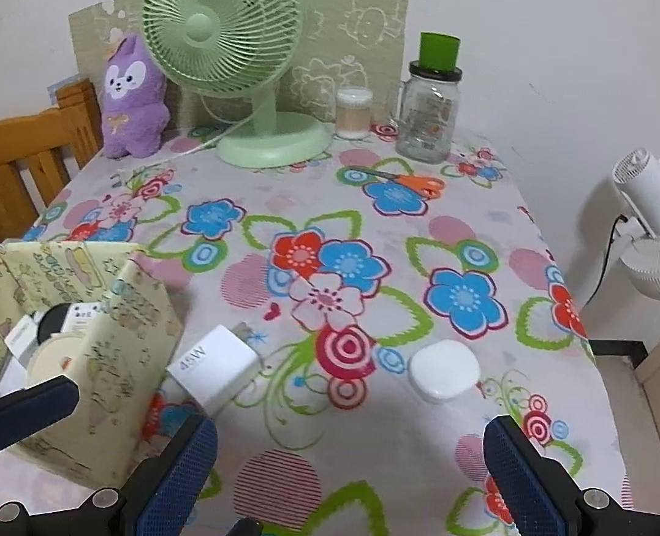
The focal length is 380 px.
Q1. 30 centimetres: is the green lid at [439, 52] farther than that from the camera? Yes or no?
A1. yes

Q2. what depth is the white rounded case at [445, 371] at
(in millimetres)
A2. The depth is 258 millimetres.

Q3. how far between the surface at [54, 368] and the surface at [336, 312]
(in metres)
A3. 0.227 metres

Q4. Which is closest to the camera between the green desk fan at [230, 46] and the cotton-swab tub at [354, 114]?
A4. It's the green desk fan.

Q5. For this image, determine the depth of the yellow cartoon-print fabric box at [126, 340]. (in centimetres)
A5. Around 21.7 centimetres.

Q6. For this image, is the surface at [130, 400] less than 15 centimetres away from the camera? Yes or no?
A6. no

